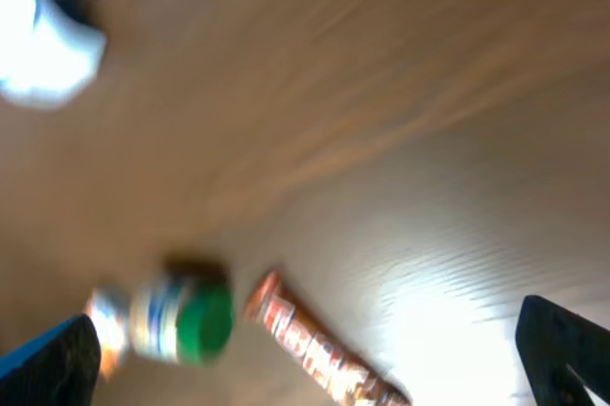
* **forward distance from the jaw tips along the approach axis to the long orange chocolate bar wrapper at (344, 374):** 20.3 cm
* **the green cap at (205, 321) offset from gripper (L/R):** left by 8.9 cm
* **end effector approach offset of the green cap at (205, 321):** 23.5 cm
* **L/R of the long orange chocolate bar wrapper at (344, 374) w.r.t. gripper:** right
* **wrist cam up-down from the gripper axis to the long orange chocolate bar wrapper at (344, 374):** down by 24.4 cm
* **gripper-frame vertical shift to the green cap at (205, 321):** down by 21.0 cm
